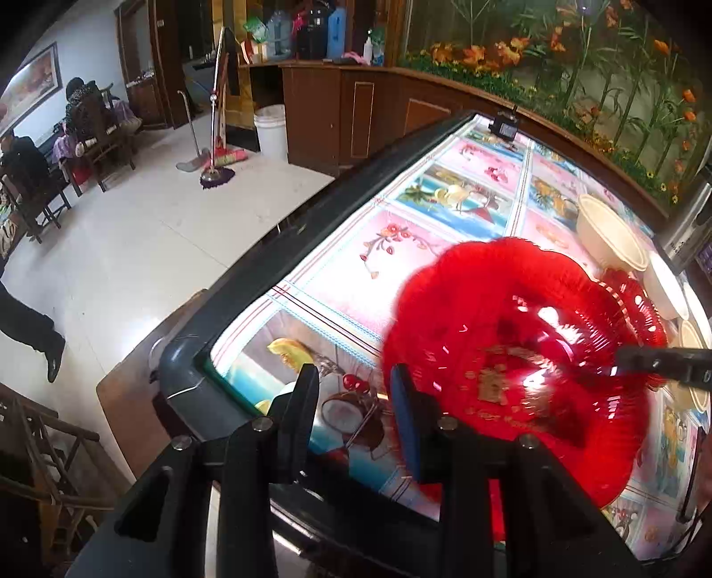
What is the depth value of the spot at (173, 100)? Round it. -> That's 209 cm.
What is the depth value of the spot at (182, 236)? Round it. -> That's 129 cm.
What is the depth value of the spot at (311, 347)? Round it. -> That's 18 cm.
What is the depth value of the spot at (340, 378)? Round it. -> That's 17 cm.
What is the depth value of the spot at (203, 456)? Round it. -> That's 6 cm.
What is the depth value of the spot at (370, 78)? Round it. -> That's 108 cm.
